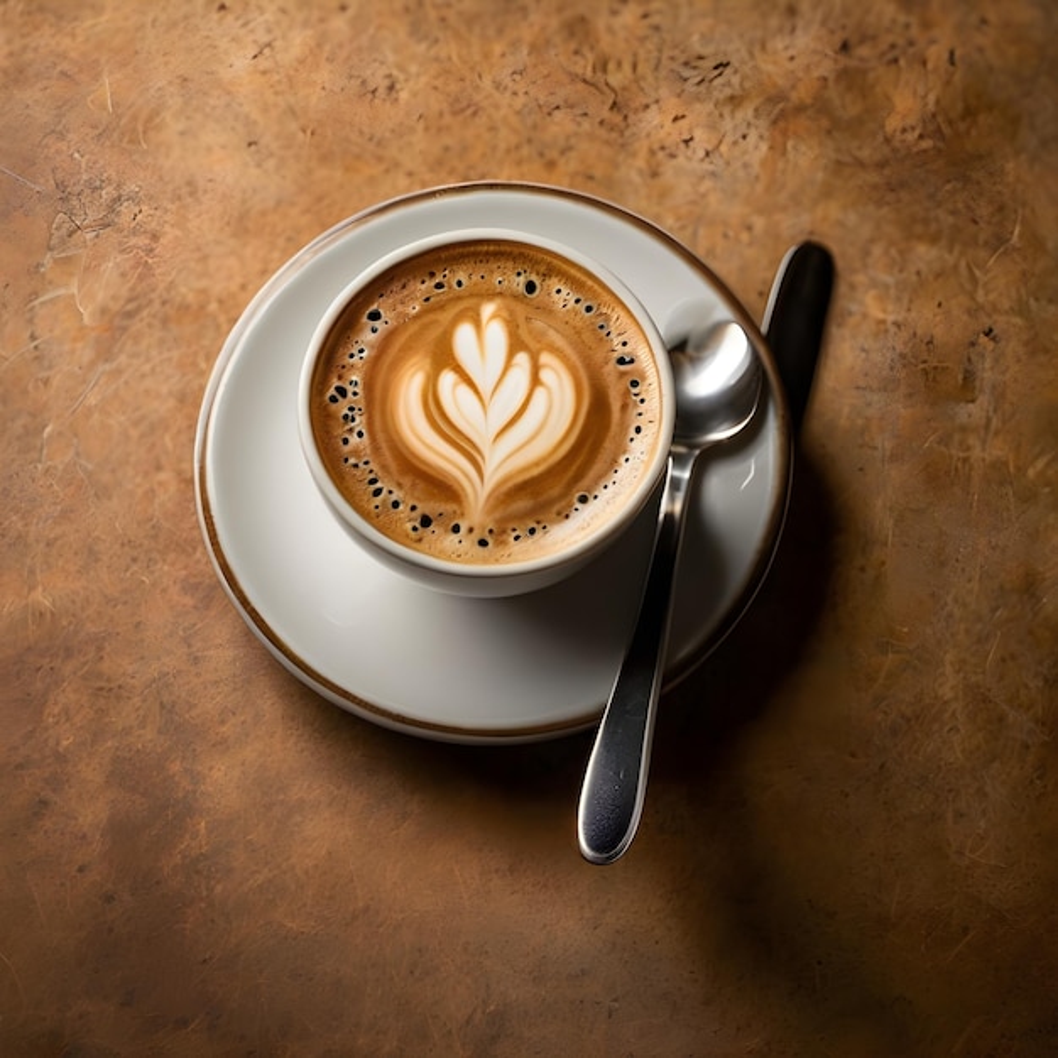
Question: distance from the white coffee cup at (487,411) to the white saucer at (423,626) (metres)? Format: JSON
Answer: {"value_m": 0.057}

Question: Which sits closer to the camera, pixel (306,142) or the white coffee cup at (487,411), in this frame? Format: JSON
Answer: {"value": "white coffee cup at (487,411)"}

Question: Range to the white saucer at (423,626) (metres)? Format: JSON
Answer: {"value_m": 0.456}

